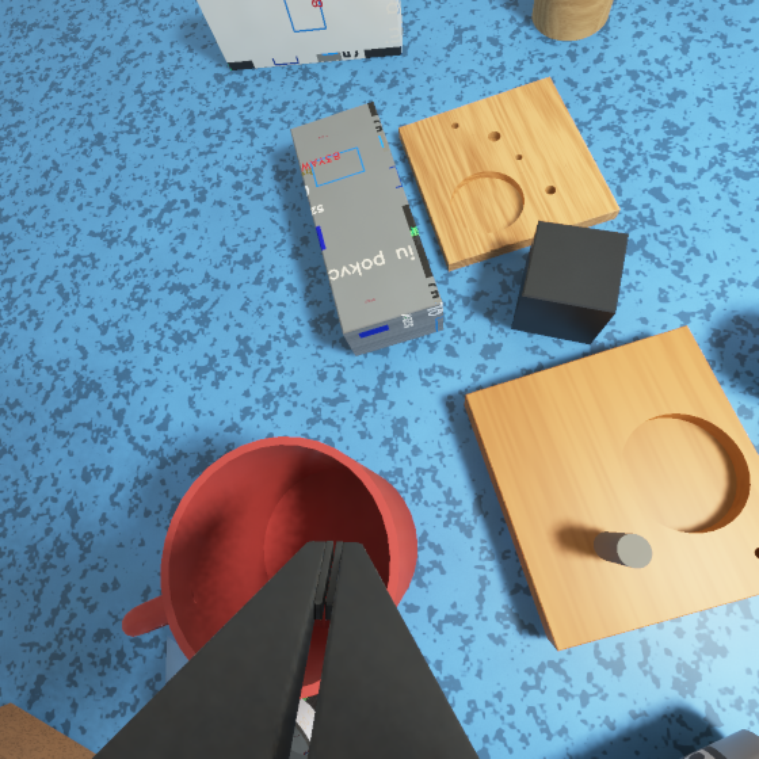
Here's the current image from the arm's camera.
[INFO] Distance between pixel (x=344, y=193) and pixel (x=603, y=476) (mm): 197 millimeters
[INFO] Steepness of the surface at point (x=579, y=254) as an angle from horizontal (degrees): 0 deg
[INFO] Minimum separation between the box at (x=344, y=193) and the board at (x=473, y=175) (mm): 13 millimeters
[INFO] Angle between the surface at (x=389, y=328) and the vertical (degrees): 0 deg
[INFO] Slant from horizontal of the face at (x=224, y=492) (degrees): 90 deg
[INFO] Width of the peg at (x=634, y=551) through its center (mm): 12 millimeters
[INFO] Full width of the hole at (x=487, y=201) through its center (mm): 43 millimeters
